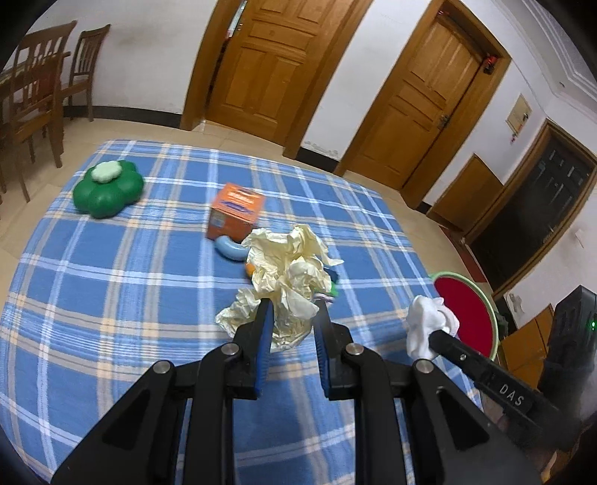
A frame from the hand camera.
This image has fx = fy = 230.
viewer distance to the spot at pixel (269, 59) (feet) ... 4
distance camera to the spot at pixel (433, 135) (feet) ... 6
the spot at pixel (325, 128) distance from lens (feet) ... 5
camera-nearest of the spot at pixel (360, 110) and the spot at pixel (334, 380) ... spot at pixel (334, 380)
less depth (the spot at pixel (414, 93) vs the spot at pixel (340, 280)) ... spot at pixel (340, 280)
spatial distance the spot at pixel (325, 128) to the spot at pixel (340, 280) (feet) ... 5
